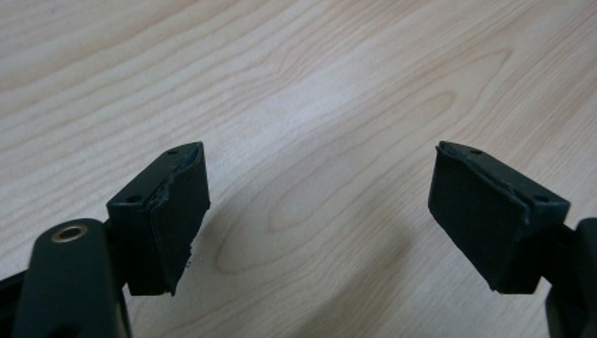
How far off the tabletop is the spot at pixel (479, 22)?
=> 0.000 meters.
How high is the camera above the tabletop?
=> 0.110 meters.
